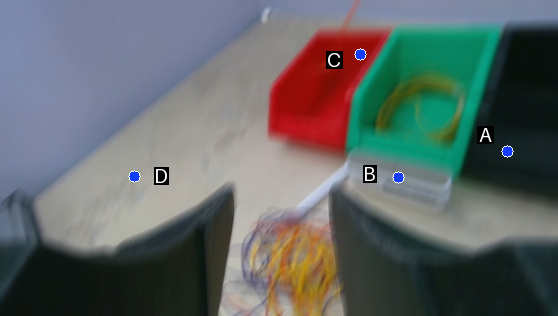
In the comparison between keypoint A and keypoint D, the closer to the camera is keypoint A.
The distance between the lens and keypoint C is 428 mm.
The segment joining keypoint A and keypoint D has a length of 538 mm.
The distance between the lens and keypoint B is 285 mm.
